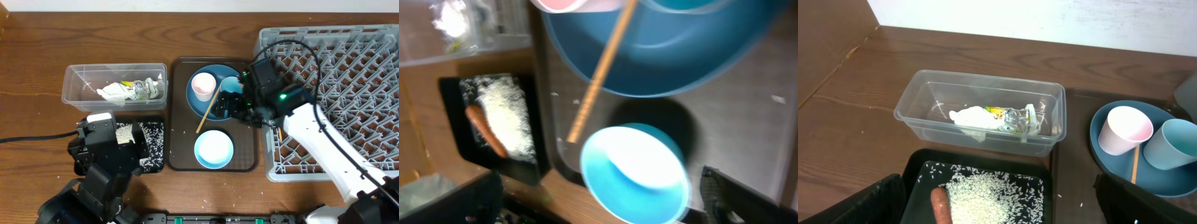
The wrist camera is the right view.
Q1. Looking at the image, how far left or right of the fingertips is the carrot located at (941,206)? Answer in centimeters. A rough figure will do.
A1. Left by 10 centimeters

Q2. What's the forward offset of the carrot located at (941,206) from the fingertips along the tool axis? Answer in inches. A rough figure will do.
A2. About 7 inches

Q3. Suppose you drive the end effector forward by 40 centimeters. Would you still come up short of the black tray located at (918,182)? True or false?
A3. False

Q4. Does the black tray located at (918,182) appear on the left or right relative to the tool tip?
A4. Left

